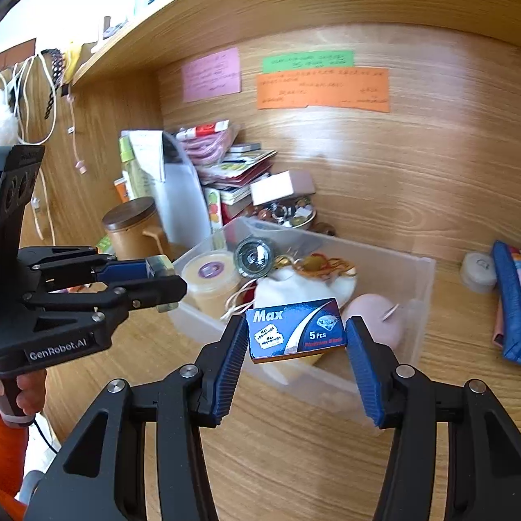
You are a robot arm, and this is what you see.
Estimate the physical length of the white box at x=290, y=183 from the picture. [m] 0.098
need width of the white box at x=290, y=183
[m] 0.036
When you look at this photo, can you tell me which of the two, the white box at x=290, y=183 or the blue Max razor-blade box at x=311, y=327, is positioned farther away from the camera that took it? white box
